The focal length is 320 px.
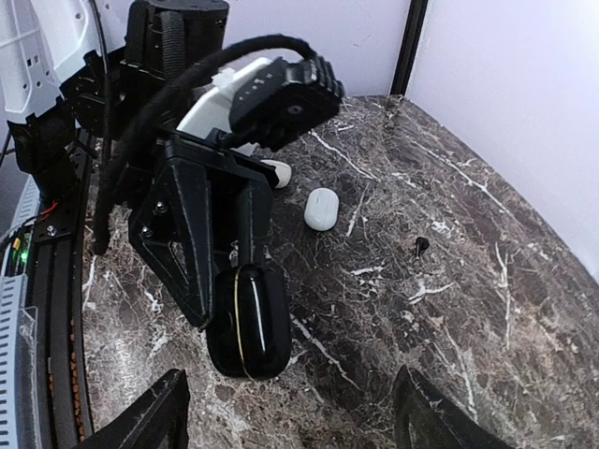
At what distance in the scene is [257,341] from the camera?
12.4 centimetres

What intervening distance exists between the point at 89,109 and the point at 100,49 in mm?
52

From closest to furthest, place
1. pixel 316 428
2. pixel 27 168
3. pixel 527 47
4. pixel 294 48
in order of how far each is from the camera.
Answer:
pixel 294 48, pixel 316 428, pixel 27 168, pixel 527 47

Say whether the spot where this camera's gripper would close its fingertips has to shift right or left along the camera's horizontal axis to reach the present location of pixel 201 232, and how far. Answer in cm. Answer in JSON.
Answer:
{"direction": "left", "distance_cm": 4.2}

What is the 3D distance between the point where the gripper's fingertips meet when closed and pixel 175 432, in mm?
40

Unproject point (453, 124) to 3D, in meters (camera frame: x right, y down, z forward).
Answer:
(0.374, -0.231, 0.649)

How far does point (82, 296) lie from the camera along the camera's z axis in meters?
0.297

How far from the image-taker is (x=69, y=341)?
26.2 centimetres

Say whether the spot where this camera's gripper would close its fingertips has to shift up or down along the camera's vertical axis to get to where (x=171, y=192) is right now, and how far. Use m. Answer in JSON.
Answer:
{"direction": "up", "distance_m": 0.068}

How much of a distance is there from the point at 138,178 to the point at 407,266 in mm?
310

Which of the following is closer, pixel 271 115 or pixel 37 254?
pixel 271 115

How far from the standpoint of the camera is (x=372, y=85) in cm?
76.4

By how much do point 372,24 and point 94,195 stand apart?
67.7 cm

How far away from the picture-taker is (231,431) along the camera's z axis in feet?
0.749

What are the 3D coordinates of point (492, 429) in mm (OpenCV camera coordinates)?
(199, 201, 228)

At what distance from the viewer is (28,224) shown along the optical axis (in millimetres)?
349

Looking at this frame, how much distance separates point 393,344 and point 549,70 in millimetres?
535

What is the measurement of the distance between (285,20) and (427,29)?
0.349 meters

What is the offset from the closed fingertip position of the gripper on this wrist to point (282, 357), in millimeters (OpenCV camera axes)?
(-4, 4, 33)

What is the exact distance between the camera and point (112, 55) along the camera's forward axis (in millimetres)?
213

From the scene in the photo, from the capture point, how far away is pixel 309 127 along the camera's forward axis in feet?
0.501

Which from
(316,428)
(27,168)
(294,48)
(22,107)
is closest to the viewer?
(294,48)

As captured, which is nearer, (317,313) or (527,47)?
(317,313)

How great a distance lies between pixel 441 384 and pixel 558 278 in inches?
11.20

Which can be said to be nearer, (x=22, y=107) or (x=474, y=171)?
(x=22, y=107)

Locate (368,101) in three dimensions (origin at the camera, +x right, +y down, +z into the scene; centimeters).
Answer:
(17.7, -28.1, 67.9)

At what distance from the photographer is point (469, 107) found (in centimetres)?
59.1
